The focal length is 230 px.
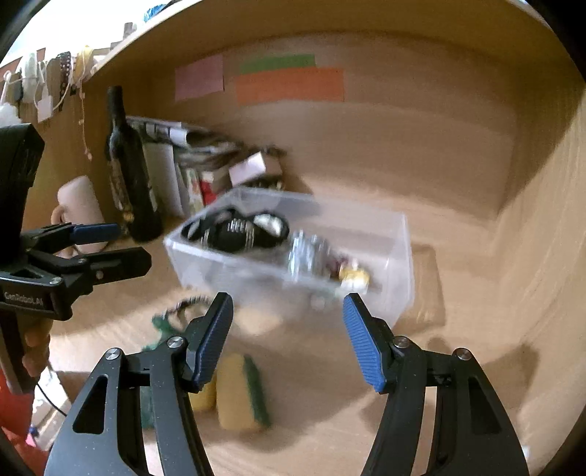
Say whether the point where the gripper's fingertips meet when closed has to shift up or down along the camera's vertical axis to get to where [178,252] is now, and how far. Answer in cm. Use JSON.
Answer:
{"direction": "up", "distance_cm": 2.5}

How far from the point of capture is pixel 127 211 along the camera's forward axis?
1.061 feet

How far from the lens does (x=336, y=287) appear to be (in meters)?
0.172

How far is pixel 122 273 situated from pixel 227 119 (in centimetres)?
40.7

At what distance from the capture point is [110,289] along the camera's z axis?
0.266m

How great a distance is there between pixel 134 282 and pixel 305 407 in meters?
0.288

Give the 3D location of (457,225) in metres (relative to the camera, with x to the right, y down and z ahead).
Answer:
(0.318, -0.032, 0.331)

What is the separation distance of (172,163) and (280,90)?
0.234 m

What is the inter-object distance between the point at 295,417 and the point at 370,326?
0.127 m

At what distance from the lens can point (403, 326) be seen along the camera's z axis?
0.213 m

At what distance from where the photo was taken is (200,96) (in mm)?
394

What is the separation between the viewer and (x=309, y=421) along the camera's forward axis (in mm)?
141

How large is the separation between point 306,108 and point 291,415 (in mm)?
425

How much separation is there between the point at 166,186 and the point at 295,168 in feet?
0.842

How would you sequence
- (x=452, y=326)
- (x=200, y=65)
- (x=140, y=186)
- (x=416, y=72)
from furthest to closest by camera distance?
(x=200, y=65) → (x=140, y=186) → (x=416, y=72) → (x=452, y=326)

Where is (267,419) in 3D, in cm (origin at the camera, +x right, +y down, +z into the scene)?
(-1.5, 14.0, 13.8)

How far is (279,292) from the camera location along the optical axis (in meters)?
0.203

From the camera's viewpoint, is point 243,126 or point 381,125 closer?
point 381,125

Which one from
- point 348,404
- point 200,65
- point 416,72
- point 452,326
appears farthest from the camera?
point 200,65

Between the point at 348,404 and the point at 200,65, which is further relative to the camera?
the point at 200,65

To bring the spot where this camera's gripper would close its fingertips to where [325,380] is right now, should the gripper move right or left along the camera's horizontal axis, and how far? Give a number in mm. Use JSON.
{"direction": "right", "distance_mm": 33}

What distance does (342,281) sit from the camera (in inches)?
9.81

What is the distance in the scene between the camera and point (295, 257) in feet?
0.773

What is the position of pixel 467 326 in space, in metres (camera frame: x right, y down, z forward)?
(0.219, 0.102, 0.193)

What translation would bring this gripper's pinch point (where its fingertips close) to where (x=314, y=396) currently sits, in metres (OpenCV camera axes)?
(0.023, 0.096, 0.031)

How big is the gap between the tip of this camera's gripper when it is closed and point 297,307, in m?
0.083
